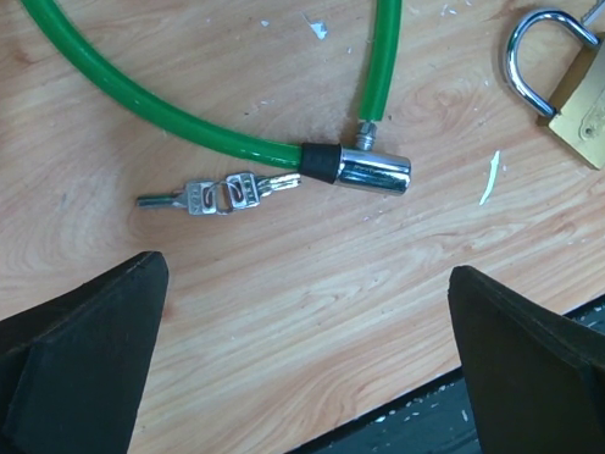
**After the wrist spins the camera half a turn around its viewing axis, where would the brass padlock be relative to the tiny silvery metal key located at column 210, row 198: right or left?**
left

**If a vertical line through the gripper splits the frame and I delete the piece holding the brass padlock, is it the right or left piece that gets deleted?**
right

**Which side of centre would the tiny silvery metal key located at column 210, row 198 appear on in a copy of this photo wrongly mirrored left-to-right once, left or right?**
right

